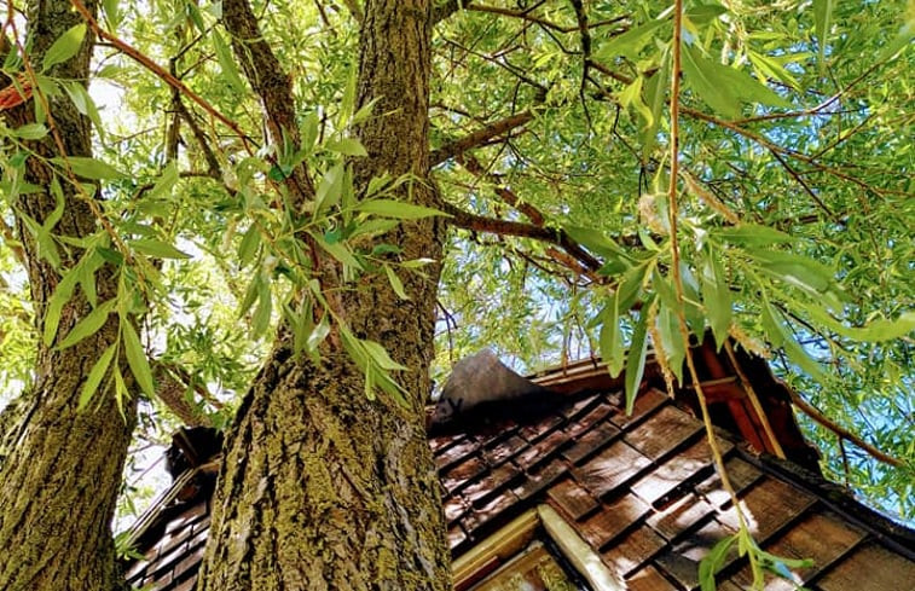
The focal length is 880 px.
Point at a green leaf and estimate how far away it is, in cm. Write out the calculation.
Position in the image: (861, 331)
Edge pixels: (788, 302), (914, 330)
Size in the image = sqrt((914 - 788)^2 + (330 - 302)^2) = 129 px
Physical size: about 8.6 cm
Depth = focal length * physical size / size in the image = 880 * 8.6 / 129 = 58.7 cm
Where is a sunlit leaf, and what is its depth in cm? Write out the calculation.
Position in the image: (398, 209)
Edge pixels: (357, 206), (450, 215)
Size in the image = sqrt((450 - 357)^2 + (215 - 206)^2) = 93 px
Physical size: about 7.9 cm
Depth = focal length * physical size / size in the image = 880 * 7.9 / 93 = 74.8 cm
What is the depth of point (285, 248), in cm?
77.3
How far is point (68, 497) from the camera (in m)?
1.028
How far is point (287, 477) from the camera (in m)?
0.797
